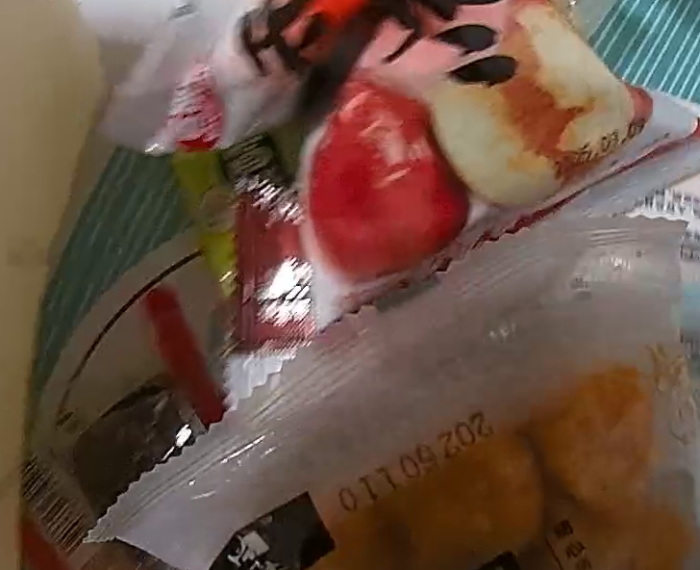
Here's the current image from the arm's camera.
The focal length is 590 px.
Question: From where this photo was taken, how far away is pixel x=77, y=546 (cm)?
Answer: Roughly 15.4cm

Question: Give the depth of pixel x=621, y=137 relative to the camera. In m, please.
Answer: Roughly 0.098m

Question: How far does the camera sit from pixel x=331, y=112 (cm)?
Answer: Roughly 10.0cm

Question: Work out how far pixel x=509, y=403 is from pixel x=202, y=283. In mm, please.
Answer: Roughly 105mm

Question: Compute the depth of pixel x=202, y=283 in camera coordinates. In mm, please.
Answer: Roughly 162mm

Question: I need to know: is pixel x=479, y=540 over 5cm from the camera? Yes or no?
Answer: Yes

